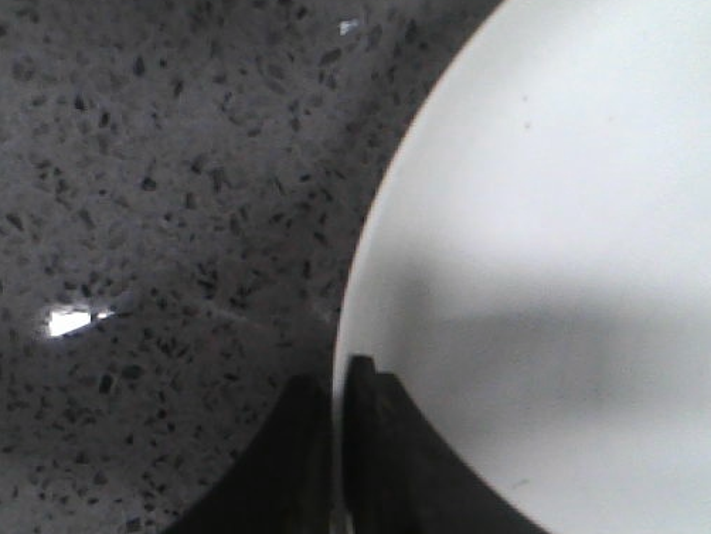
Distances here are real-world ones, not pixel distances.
Please give distance of the spot at x=232, y=211 from the spot at x=608, y=118.

70mm.

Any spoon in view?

No.

At what distance from the camera does the spot at x=104, y=316 appear?

123mm.

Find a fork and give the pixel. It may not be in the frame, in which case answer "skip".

skip

